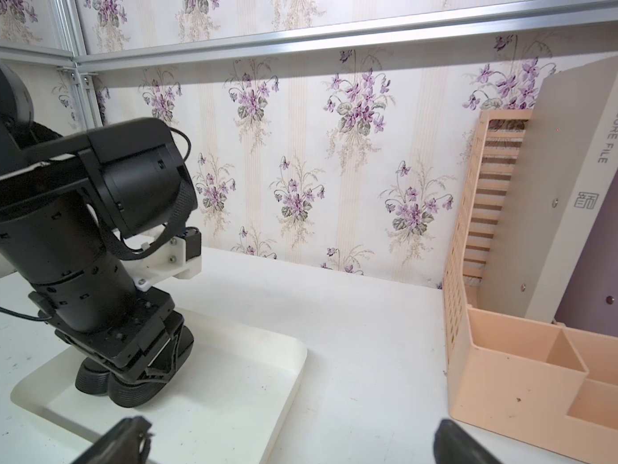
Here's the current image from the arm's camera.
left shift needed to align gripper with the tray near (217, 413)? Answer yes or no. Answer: yes
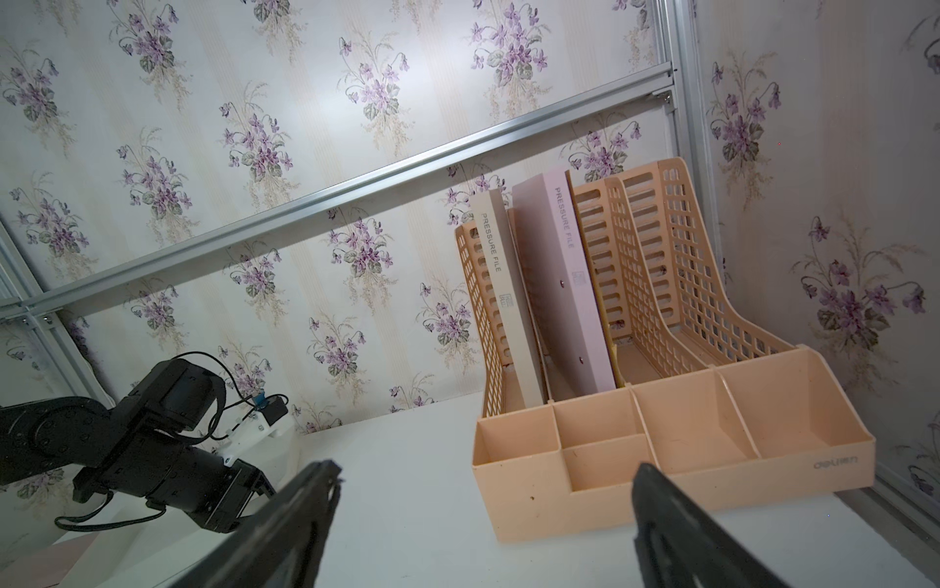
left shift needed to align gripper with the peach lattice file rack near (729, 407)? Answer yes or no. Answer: no
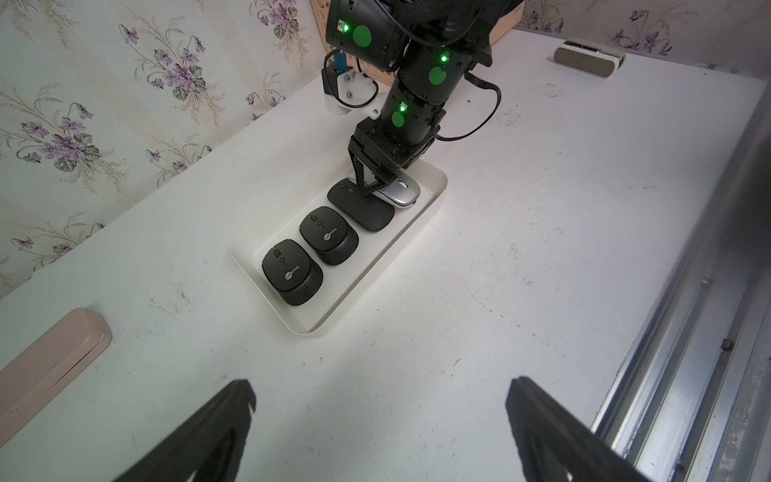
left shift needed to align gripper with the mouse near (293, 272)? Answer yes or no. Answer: yes
